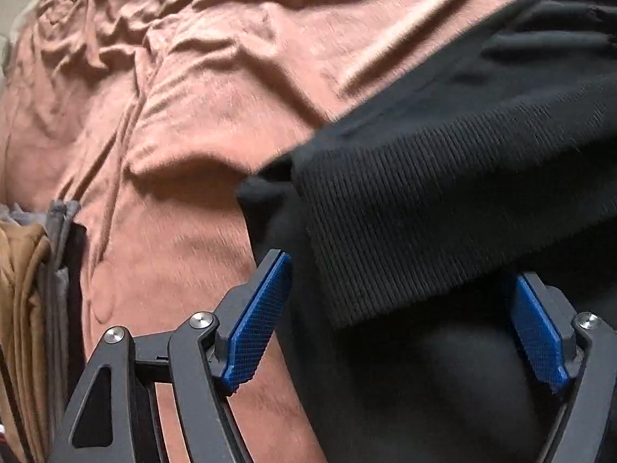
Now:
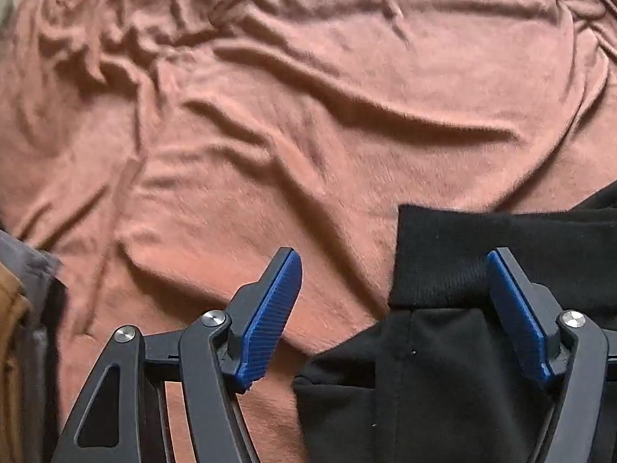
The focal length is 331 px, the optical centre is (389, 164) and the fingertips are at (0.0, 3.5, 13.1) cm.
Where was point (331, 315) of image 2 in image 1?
[281, 135]
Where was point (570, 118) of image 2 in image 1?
out of view
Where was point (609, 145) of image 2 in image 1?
out of view
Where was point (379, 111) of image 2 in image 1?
out of view
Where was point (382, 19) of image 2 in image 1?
out of view
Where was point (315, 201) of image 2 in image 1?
[268, 61]
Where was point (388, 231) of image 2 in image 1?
[331, 64]
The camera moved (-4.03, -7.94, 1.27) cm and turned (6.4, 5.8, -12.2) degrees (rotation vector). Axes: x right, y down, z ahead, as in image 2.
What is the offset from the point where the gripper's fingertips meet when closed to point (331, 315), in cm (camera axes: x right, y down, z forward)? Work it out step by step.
Match in image 1: (281, 135)
Lens distortion: too large to triangulate
Estimated depth: about 14.6 cm
Right of the camera: about -2.8 cm
Down from the camera: about 7.2 cm
Offset = (right, down, depth) - fingertips = (-2.8, 7.2, 14.6) - (0.0, 3.5, 13.1) = (-2.8, 3.7, 1.5) cm
Would closing now pinch that exact spot? no
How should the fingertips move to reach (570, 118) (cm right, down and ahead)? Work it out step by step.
Match in image 1: out of view, so can't triangulate
Estimated depth: about 20.0 cm
Right of the camera: about 12.3 cm
Down from the camera: about -3.1 cm
Offset = (right, down, depth) - fingertips = (12.3, -3.1, 20.0) - (0.0, 3.5, 13.1) = (12.3, -6.6, 6.9) cm
Would closing now pinch that exact spot? no
